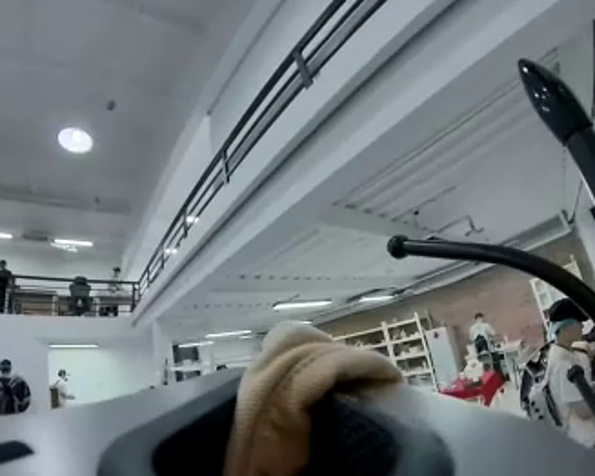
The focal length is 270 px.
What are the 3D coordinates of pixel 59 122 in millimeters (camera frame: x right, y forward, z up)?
(-4295, 3762, 2076)

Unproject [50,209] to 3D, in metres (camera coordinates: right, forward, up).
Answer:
(-6.388, 5.604, 0.701)

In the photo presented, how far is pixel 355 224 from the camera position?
7.378ft

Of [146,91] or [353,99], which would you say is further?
[146,91]

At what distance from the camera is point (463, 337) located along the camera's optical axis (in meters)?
5.221

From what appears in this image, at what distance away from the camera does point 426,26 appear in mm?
894

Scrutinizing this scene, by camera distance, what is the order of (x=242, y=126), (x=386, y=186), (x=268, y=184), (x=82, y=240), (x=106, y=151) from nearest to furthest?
(x=268, y=184) → (x=386, y=186) → (x=242, y=126) → (x=106, y=151) → (x=82, y=240)

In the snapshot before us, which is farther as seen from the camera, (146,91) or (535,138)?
(146,91)

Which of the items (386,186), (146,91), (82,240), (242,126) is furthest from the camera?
(82,240)

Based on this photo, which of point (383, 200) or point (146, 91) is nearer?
point (383, 200)

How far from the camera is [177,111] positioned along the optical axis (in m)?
4.013

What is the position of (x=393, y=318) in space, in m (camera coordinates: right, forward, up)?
(2.202, 5.994, -1.852)

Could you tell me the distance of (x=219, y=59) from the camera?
2.943 meters

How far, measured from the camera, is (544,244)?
13.573 feet

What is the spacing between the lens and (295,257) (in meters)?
3.304

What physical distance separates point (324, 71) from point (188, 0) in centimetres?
319.2

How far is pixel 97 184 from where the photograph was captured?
17.712 ft

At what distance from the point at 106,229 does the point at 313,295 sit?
6422 millimetres

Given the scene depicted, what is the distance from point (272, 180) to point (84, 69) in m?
4.101

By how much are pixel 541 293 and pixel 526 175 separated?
11.064 feet

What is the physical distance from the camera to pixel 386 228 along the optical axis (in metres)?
2.533

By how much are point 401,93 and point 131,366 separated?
6.981m

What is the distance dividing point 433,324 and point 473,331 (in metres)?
0.992
